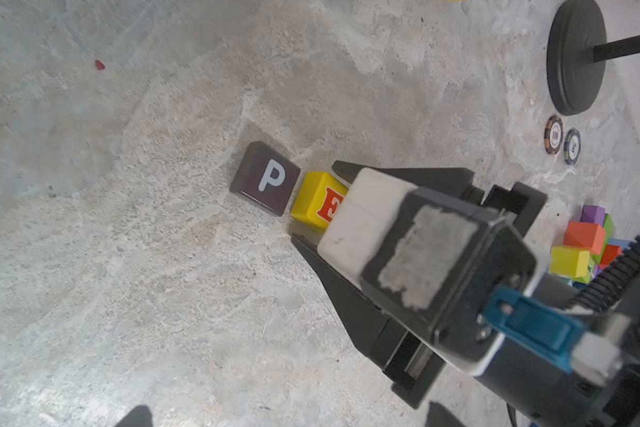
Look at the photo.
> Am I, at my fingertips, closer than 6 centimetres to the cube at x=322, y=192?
No
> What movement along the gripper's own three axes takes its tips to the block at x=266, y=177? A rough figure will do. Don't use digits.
One centimetre to the left, two centimetres up, twelve centimetres forward
